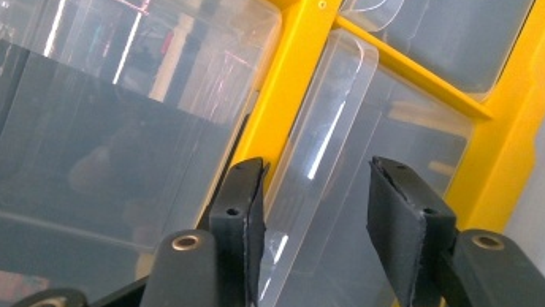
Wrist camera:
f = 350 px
the spot at pixel (295, 220) depth estimate	101 millimeters
distance from the spot at pixel (455, 29) to the spot at pixel (295, 220)	99 millimeters
the spot at pixel (458, 166) depth value	143 millimeters
estimated depth of the spot at pixel (455, 29)	133 millimeters
dist the spot at pixel (431, 3) to the spot at pixel (533, 89)	54 millimeters
lens-to-spot at pixel (533, 89) distance	134 millimeters
